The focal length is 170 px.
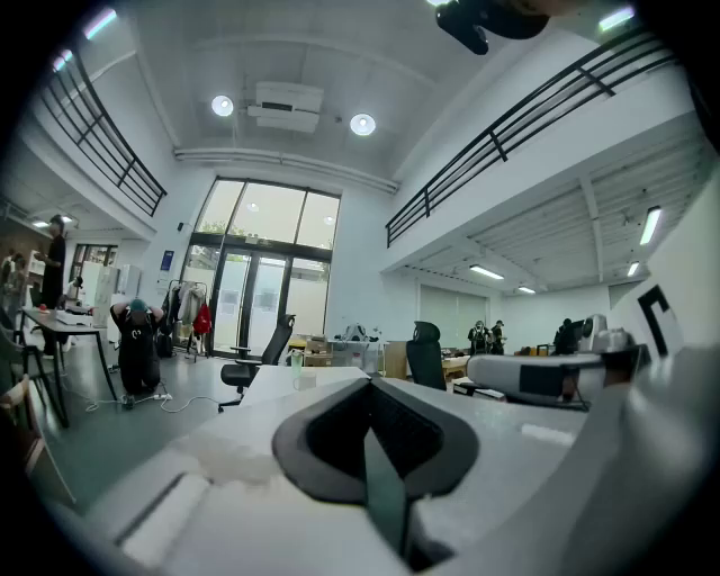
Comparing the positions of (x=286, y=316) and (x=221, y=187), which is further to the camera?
(x=221, y=187)

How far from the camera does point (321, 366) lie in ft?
8.985

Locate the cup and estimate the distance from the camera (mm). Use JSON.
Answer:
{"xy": [296, 366], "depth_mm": 1026}

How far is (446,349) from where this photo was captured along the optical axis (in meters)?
4.328

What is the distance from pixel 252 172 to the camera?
337.6 centimetres

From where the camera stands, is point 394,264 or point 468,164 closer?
point 468,164

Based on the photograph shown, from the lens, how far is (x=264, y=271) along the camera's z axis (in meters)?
3.532

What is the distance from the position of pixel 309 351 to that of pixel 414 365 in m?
2.427

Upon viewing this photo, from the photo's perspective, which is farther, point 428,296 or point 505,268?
point 428,296

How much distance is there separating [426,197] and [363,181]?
6.705 ft

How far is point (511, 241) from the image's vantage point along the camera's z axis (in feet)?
7.716

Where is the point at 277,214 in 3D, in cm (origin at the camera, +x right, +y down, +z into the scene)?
(-213.0, -193.9, 373.5)

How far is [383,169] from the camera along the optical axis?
408.2 centimetres

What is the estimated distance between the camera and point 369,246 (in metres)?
4.034

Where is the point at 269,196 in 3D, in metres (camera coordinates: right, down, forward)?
(-2.424, -2.487, 3.724)

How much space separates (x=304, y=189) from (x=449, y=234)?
384.3 cm

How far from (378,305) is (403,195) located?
9.057 feet

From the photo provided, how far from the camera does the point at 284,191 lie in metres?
3.861
